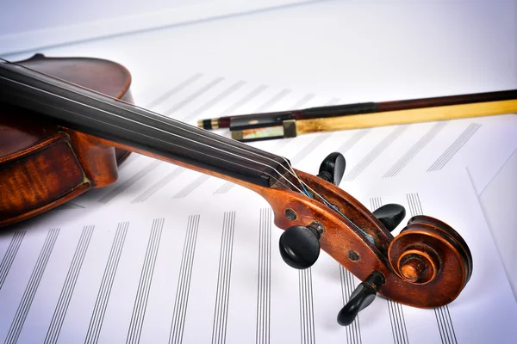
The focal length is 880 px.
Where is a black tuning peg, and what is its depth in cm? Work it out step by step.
Position in the image: (360, 297)
Edge pixels: (339, 324), (381, 273)
Apparent span = √((381 − 339)² + (324 − 273)²) = 66 px
Physical span ≈ 2.9 cm
Depth = focal length × physical span / apparent span = 880 × 2.9 / 66 = 38.7 cm
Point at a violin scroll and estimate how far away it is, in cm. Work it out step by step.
Position in the image: (375, 248)
Edge pixels: (258, 191), (463, 287)
Apparent span = √((463 − 258)² + (287 − 191)²) = 226 px
Physical span ≈ 10.5 cm
Depth = focal length × physical span / apparent span = 880 × 10.5 / 226 = 40.9 cm
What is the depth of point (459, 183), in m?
0.490
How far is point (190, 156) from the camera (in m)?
0.445
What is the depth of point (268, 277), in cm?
44.9
